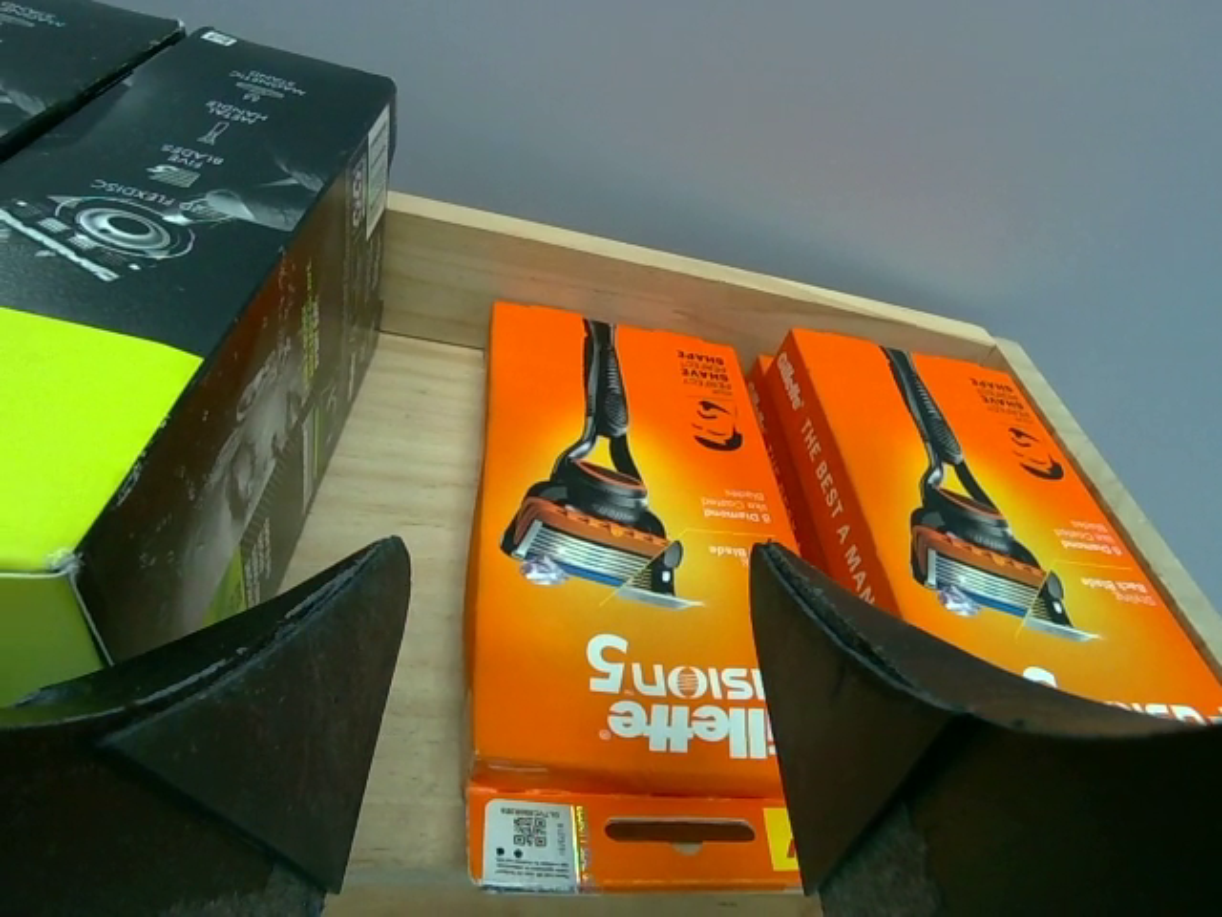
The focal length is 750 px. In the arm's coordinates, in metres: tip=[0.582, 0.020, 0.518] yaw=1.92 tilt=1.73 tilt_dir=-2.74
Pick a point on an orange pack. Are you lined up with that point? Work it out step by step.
Orange pack: at (625, 765)
Spot straight below the gripper: (535, 673)
Error right in the image ≈ 0.022 m
Error up in the image ≈ -0.018 m
Image right, in the arm's axes = (cos(yaw), sin(yaw)) = (cos(1.92), sin(1.92)) = (-0.342, 0.940)
Image up, in the arm's axes = (-sin(yaw), cos(yaw)) = (-0.940, -0.342)
Move = error right × image right + error up × image up = 0.022 × (-0.342, 0.940) + (-0.018) × (-0.940, -0.342) = (0.009, 0.027) m
Goal = tip + move = (0.582, 0.020) + (0.009, 0.027) = (0.591, 0.047) m
Distance to move = √(0.009² + 0.027²) = 0.028 m
Lined up (within 0.02 m)? 0.028 ≥ 0.02, so no
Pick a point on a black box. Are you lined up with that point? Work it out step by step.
Black box: at (193, 249)
Spot straight below the gripper: (535, 673)
Error right in the image ≈ -0.086 m
Error up in the image ≈ 0.031 m
Image right, in the arm's axes = (cos(yaw), sin(yaw)) = (cos(1.92), sin(1.92)) = (-0.342, 0.940)
Image up, in the arm's axes = (-sin(yaw), cos(yaw)) = (-0.940, -0.342)
Move = error right × image right + error up × image up = -0.086 × (-0.342, 0.940) + 0.031 × (-0.940, -0.342) = (0.000, -0.091) m
Goal = tip + move = (0.582, 0.020) + (0.000, -0.091) = (0.582, -0.071) m
Distance to move = √(0.000² + (-0.091)²) = 0.091 m
Lined up (within 0.02 m)? 0.091 ≥ 0.02, so no
